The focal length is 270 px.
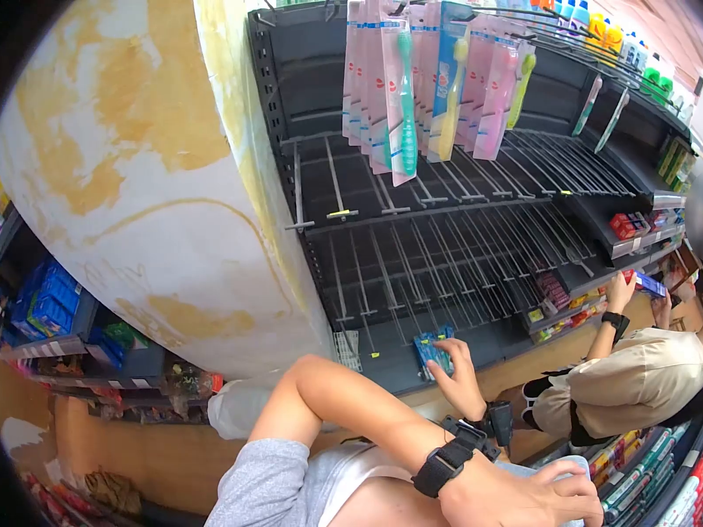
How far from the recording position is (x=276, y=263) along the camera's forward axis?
48.0 cm

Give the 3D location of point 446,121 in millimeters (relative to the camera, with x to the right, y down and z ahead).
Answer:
(113, -180, 289)

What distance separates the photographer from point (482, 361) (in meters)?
1.443

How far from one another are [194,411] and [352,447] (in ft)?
4.342

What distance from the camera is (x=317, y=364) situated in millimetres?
281

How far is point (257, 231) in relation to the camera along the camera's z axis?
40.1cm

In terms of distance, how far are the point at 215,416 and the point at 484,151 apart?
1.076 m

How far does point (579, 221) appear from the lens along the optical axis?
0.674 m

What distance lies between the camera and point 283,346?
2.543ft

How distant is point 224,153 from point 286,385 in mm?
279

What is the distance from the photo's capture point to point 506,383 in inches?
49.95

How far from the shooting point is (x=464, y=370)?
0.368m

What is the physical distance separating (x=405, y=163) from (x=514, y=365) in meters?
1.502

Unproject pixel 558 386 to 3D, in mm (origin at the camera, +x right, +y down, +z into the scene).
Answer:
(600, 356, 553)

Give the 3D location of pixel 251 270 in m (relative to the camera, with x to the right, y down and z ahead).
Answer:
(-0.182, 0.012, 0.467)

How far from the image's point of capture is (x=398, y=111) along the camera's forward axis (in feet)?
0.814
